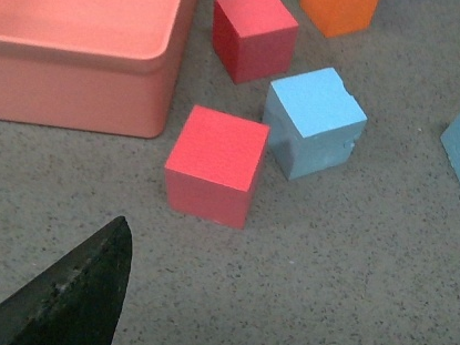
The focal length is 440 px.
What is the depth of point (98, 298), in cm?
8.4
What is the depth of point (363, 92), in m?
0.44
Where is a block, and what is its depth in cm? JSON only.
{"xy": [315, 120], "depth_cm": 33.1}
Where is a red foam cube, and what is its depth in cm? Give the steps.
Position in the image: (214, 162)
Opposite edges: (198, 217), (228, 115)
Span in pixels = √((228 − 198)² + (217 − 115)²) = 106 px
True span ≈ 7.9 cm
Depth = focal length × true span / span in pixels = 440 × 7.9 / 106 = 32.8 cm
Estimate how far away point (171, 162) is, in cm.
29.6
